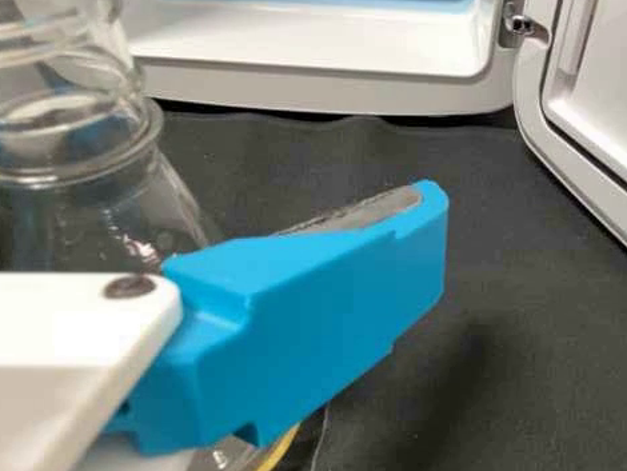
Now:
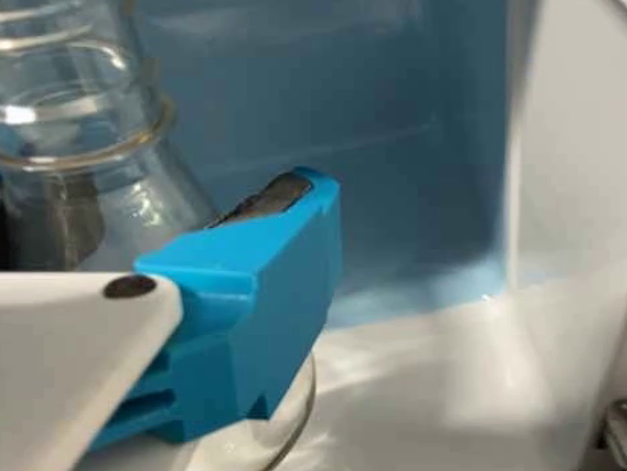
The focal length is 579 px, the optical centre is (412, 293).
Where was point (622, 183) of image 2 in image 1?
out of view
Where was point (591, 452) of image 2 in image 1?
[496, 49]
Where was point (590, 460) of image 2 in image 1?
[496, 60]
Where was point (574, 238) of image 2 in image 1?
out of view
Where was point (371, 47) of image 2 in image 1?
out of view
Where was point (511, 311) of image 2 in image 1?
[471, 19]
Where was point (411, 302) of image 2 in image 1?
[406, 8]
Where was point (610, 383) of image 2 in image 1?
out of view
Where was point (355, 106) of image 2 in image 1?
out of view
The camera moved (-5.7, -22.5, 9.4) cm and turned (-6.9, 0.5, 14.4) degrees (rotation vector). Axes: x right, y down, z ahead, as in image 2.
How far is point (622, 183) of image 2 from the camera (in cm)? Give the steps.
Same point in image 1: out of view, so can't triangulate
Estimated depth ≈ 11.7 cm
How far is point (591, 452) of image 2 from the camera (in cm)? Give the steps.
Same point in image 1: (496, 49)
Lens distortion: small
Corrected for the turn = (496, 49) rotated by (6.9, -0.5, -14.4) degrees = (420, -51)
Shift in y = -51 - 452 = -503 px
Pixels from centre = -51 - 293 = -344 px
Depth = (focal length × move down - pixels from centre × move ahead) / shift = (579 × (-22.5) - (-344) × 9.4) / (-503) = (-13027.5 - (-3233.6)) / (-503) = -9793.9 / (-503) = 19.5 cm
